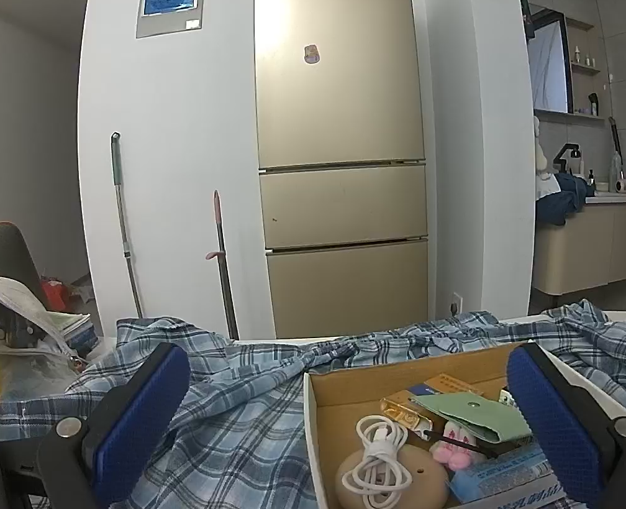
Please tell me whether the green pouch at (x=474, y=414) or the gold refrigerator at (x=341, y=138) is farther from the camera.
gold refrigerator
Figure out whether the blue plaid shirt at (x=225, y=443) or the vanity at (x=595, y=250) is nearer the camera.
blue plaid shirt
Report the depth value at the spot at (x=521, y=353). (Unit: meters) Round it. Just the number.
0.09
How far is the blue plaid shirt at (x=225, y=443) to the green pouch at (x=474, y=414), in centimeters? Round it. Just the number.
21
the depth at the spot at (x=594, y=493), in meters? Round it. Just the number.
0.05
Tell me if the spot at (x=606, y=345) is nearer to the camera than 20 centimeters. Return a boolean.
false
